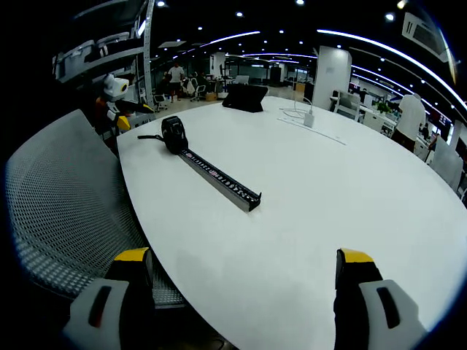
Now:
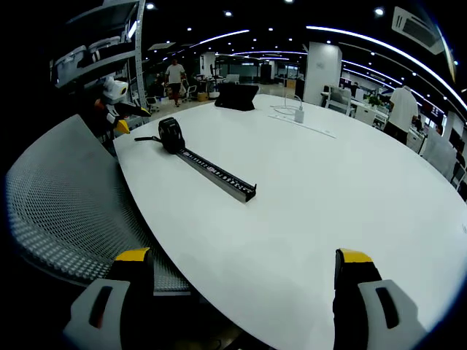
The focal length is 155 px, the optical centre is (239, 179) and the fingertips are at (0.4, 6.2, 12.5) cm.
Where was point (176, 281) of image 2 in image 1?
[171, 295]
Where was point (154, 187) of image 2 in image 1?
[153, 189]
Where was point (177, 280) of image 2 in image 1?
[172, 293]
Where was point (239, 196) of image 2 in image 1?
[243, 205]
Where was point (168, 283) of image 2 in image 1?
[163, 297]
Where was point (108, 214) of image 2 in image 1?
[104, 218]
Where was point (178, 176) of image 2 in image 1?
[179, 178]
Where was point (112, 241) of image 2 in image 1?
[106, 250]
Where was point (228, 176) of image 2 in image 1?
[232, 181]
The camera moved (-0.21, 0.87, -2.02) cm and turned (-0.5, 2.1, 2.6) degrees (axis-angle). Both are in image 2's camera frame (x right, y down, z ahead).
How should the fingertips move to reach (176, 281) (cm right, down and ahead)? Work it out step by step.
Same point in image 1: (171, 295)
Lens distortion: too large to triangulate
Estimated depth ≈ 14.1 cm
Right of the camera ≈ -7.2 cm
Down from the camera ≈ 12.0 cm
Offset = (right, down, depth) − fingertips = (-7.2, 12.0, 14.1) − (0.4, 6.2, 12.5) = (-7.6, 5.8, 1.6) cm
If I closed now, would that point be between the fingertips? no
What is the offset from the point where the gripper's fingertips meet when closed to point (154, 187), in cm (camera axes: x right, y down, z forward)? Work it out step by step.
Same point in image 1: (153, 189)
Lens distortion: too large to triangulate
Estimated depth ≈ 27.7 cm
Right of the camera ≈ -16.9 cm
Down from the camera ≈ 1.6 cm
Offset = (right, down, depth) − fingertips = (-16.9, 1.6, 27.7) − (0.4, 6.2, 12.5) = (-17.3, -4.6, 15.2) cm
If I closed now, would that point be between the fingertips? no
